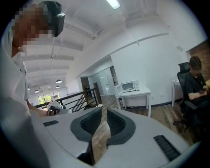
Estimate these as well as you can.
<question>Which has the larger depth value, the white table at x=141, y=94 or the white microwave at x=130, y=86?</question>
<answer>The white microwave.</answer>
<question>I want to know how far point x=111, y=90 is from the camera.</question>
<answer>4.45 m.</answer>
<question>The white table at x=141, y=94 is how far from the white microwave at x=130, y=86?</question>
<answer>0.38 m.</answer>
<question>Which one is farther, camera-wise: point x=89, y=85 or point x=148, y=72?</question>
<answer>Point x=89, y=85.</answer>
<question>Relative to the camera, is point x=74, y=48 farther off than point x=125, y=44?</question>
<answer>Yep.</answer>
